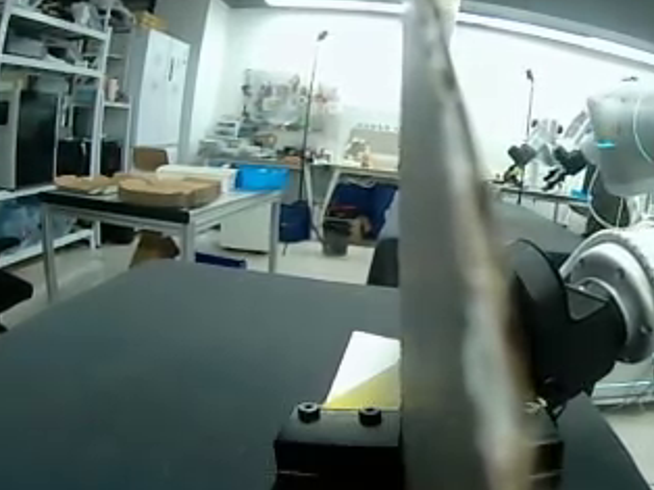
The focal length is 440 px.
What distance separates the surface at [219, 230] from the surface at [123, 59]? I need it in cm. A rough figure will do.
Best guess: 179 centimeters.
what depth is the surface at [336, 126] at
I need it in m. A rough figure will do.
4.75 meters.
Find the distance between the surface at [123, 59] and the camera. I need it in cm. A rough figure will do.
The camera is 337 centimeters from the surface at [123, 59].
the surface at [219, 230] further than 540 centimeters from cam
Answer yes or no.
no
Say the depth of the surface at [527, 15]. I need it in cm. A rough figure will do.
Maybe 376 centimeters.
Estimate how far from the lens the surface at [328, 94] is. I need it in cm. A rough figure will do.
That's 470 centimeters.
